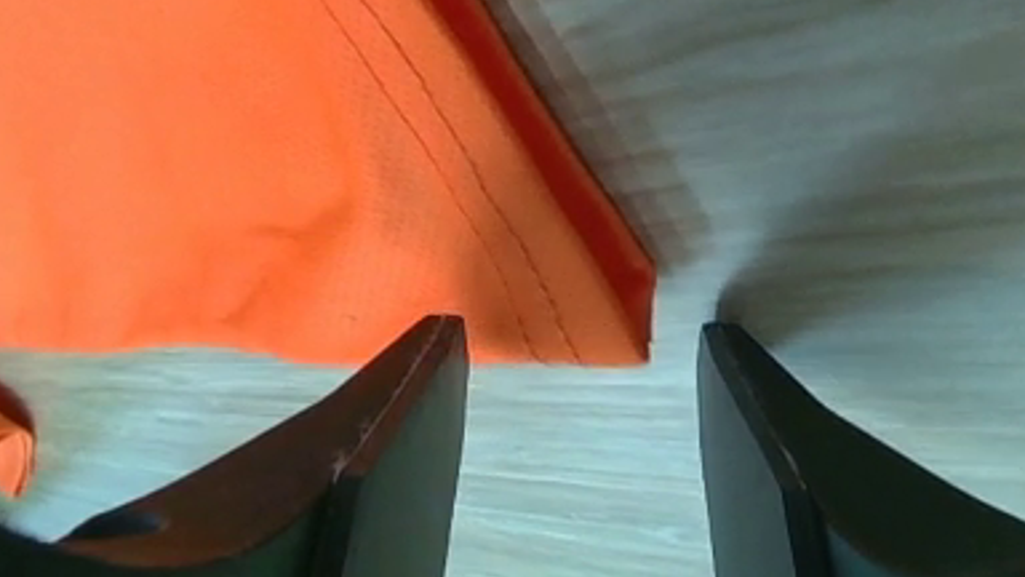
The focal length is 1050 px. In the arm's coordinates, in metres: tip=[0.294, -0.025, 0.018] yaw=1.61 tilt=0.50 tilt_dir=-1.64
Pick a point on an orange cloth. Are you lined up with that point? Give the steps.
Orange cloth: pixel (121, 60)
Spot straight below the gripper: (579, 335)
Gap right in the image: about -0.088 m
Gap up in the image: about 0.013 m
Image right, in the arm's axes = (cos(yaw), sin(yaw)) = (cos(1.61), sin(1.61)) = (-0.039, 0.999)
Image up, in the arm's axes = (-sin(yaw), cos(yaw)) = (-0.999, -0.039)
Move = gap right * image right + gap up * image up = -0.088 * (-0.039, 0.999) + 0.013 * (-0.999, -0.039) = (-0.010, -0.088) m
Goal = tip + move = (0.294, -0.025) + (-0.010, -0.088) = (0.284, -0.113) m
Length of the move = sqrt((-0.010)^2 + (-0.088)^2) = 0.089 m
Lined up (within 0.02 m)? 0.089 >= 0.02, so no
